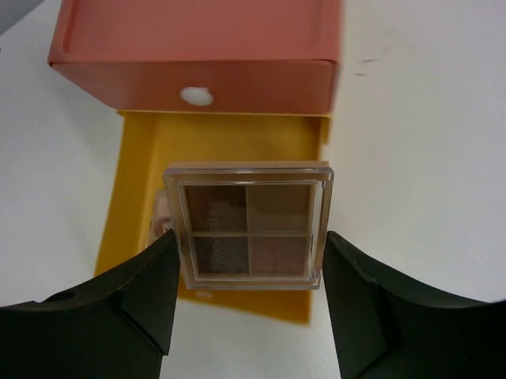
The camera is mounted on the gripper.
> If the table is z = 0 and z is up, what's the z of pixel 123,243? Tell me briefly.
Measured up from the table, pixel 123,243 is at 3 cm.
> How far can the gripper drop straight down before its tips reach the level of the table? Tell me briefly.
The fingertips are 15 cm off the table.
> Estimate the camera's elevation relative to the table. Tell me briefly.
The camera is 30 cm above the table.
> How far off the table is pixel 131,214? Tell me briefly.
Measured up from the table, pixel 131,214 is at 3 cm.
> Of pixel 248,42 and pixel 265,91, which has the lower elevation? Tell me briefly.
Of pixel 248,42 and pixel 265,91, pixel 265,91 is lower.
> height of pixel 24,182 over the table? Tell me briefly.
Measured up from the table, pixel 24,182 is at 0 cm.
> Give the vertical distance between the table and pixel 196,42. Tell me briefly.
Measured up from the table, pixel 196,42 is at 14 cm.
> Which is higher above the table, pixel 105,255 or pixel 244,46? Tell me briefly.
Of pixel 105,255 and pixel 244,46, pixel 244,46 is higher.
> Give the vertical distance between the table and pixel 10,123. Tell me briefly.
Relative to the table, the height of pixel 10,123 is 0 cm.
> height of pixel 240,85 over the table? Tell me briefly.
Measured up from the table, pixel 240,85 is at 12 cm.
